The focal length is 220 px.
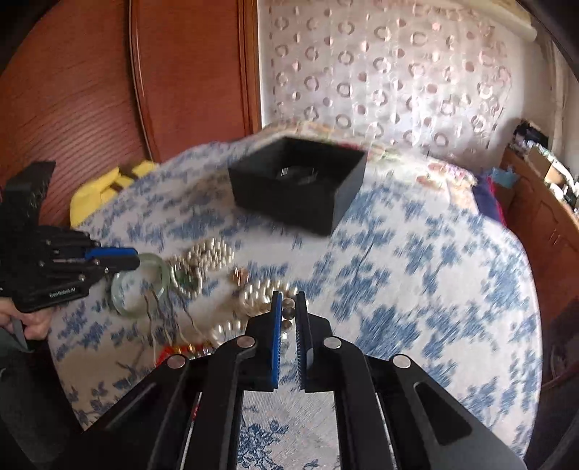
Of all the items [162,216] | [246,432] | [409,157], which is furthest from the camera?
[409,157]

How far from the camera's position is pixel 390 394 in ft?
0.193

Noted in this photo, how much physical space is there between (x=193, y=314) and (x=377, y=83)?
2119 millimetres

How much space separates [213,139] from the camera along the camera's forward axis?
109.7 centimetres

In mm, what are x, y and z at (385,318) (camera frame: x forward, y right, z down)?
(161, 78, 60)

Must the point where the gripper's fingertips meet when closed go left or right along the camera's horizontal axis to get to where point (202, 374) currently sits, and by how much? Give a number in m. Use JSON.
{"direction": "left", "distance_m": 0.033}

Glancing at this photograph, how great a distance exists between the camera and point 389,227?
0.237 metres

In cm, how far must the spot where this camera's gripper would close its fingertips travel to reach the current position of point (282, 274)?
6.9

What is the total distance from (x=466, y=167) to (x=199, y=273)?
2272mm

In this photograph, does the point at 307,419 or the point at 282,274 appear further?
the point at 282,274

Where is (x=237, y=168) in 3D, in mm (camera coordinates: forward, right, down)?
(226, -55, -81)

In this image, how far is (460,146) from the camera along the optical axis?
139.1cm

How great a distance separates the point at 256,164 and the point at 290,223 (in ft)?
0.313

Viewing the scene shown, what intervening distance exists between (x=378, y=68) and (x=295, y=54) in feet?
2.603

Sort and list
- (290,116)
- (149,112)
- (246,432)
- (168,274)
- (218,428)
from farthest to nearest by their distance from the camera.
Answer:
(290,116) → (149,112) → (168,274) → (246,432) → (218,428)

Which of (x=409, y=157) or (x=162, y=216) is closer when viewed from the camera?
(x=162, y=216)

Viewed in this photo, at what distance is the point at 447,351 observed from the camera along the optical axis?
132 mm

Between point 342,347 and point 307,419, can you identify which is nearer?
point 342,347

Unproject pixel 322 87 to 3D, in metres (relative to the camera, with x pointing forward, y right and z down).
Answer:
(1.701, 0.318, -1.473)

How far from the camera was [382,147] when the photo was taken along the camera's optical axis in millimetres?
1162

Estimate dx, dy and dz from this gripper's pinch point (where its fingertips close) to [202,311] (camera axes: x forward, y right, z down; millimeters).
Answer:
(41, -73, 20)

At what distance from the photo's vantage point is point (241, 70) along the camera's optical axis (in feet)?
3.319

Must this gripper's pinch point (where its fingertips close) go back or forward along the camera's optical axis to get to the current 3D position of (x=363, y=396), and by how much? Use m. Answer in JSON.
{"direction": "back", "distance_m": 0.077}

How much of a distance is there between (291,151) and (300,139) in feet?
0.079

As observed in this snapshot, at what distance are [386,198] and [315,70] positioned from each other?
2.047 m

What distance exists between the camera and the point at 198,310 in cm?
17.1

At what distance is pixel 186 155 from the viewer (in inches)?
16.66
